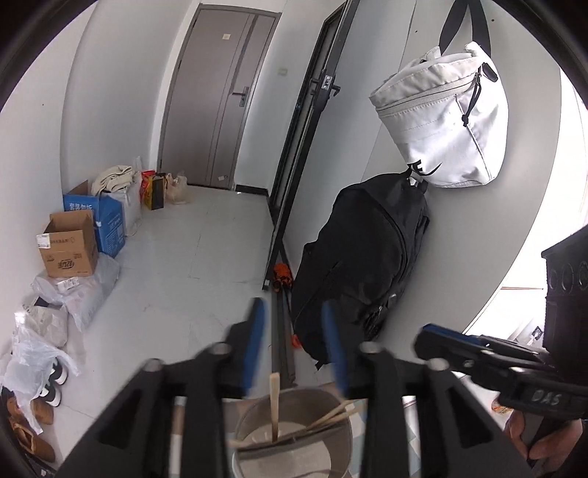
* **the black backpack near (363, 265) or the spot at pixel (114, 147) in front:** the black backpack near (363, 265)
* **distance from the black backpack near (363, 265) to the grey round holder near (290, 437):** 313mm
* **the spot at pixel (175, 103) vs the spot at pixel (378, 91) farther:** the spot at pixel (175, 103)
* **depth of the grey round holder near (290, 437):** 150mm
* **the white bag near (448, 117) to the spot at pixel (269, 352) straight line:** 913mm
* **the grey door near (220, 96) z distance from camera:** 1733mm
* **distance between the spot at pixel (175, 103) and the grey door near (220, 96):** 459mm
